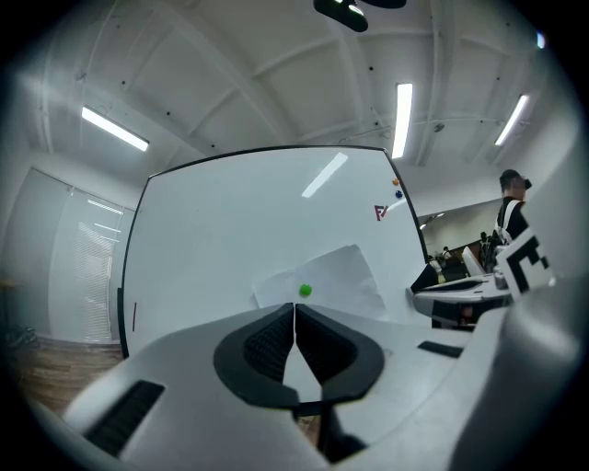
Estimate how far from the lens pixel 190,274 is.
approximately 0.365 m

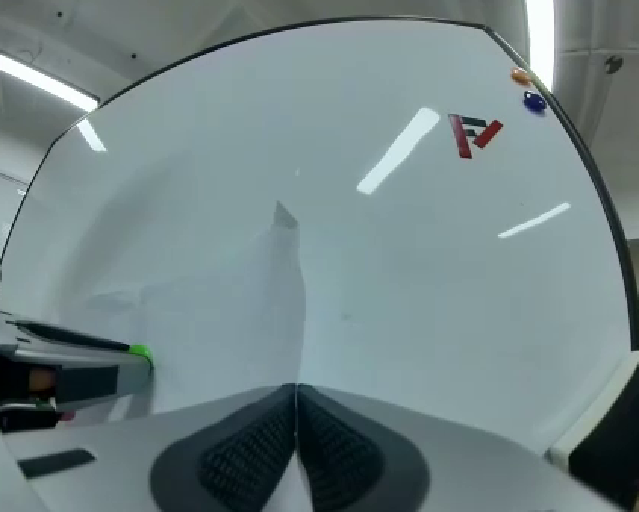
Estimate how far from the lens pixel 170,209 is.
approximately 0.195 m

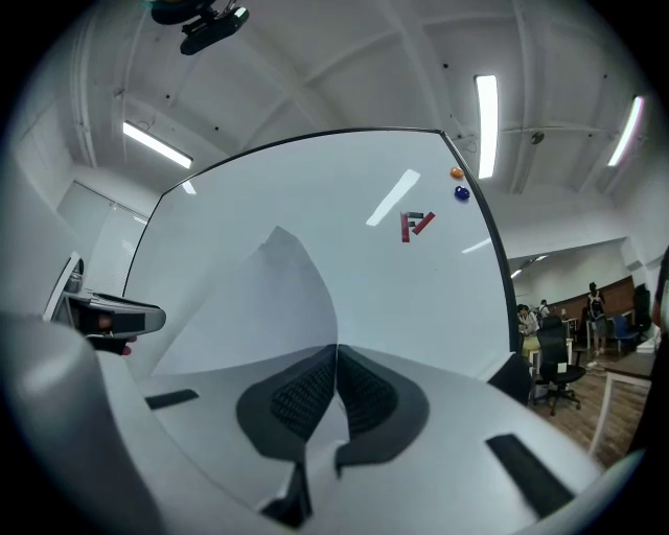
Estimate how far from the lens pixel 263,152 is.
approximately 0.389 m

